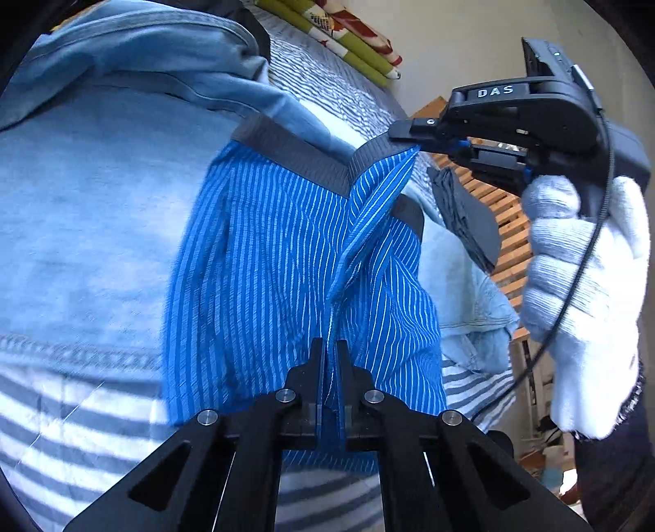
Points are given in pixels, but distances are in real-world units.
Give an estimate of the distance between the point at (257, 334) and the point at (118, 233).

Roughly 92 millimetres in a straight line.

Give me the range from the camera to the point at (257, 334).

About 119 millimetres.

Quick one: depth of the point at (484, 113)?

100 millimetres from the camera.

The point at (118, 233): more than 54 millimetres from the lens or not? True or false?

True

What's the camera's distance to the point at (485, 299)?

358 millimetres from the camera.

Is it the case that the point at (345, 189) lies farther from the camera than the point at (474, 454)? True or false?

True

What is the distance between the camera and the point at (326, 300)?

145 millimetres.

